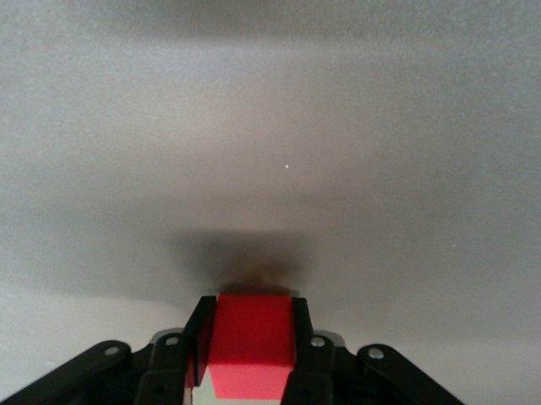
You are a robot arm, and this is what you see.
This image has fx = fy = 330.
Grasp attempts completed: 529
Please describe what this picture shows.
A black gripper holds a red block in front of a plain, greyish, slightly reflective surface.
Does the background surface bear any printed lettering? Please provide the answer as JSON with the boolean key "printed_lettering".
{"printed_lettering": false}
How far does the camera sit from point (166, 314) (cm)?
17.1
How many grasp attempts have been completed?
529 grasp attempts
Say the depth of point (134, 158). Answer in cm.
11.2
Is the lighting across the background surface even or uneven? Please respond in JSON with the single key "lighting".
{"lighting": "uneven"}
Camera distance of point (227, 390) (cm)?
14.7
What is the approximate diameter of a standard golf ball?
A standard golf ball is approximately 43 millimetres in diameter.
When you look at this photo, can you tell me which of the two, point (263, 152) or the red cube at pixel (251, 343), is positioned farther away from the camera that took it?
red cube at pixel (251, 343)
